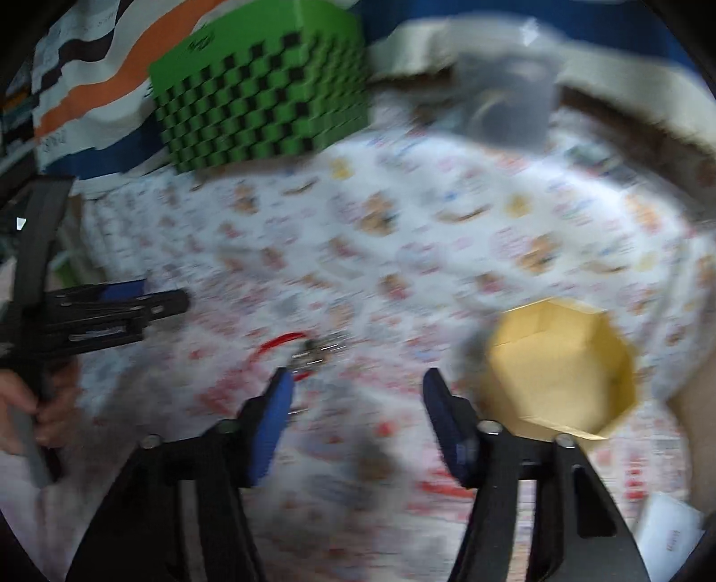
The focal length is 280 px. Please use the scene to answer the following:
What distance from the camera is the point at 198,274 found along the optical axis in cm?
32.3

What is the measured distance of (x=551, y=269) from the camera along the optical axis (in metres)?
0.180

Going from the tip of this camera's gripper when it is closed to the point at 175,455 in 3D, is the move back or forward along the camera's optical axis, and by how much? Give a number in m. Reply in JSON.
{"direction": "back", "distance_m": 0.069}

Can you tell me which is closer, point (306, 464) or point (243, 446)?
point (243, 446)

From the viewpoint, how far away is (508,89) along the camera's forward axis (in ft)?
0.398

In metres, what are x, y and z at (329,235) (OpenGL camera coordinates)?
(-0.026, 0.059, -0.239)

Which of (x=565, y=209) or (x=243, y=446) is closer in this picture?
(x=243, y=446)

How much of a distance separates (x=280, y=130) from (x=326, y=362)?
0.581ft

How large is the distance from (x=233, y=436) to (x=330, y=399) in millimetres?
119

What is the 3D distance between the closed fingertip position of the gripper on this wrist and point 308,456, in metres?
0.075

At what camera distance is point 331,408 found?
0.180m

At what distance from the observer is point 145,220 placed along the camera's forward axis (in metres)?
0.311

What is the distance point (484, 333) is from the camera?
21.9 cm

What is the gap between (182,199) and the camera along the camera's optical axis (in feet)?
0.870

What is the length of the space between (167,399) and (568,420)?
12.25 inches

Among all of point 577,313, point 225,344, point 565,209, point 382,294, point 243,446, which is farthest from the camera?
point 382,294

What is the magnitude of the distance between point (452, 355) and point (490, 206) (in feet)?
0.385

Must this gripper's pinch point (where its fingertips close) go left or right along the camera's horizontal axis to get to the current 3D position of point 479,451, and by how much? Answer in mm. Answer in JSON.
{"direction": "right", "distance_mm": 35}

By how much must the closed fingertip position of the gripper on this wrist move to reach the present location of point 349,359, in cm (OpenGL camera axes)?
(-0.8, -0.9, -8.2)

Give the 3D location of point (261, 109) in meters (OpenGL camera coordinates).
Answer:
(-0.068, 0.135, -0.149)

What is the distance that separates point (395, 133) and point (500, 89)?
0.092 metres

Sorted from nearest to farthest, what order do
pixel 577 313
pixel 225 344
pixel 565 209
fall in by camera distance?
pixel 565 209
pixel 577 313
pixel 225 344

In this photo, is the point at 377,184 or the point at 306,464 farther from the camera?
the point at 377,184

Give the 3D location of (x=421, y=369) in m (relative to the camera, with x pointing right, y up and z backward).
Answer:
(0.048, -0.051, -0.199)

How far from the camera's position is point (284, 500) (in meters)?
0.130

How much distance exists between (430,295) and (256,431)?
199 mm

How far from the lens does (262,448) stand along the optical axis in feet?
0.242
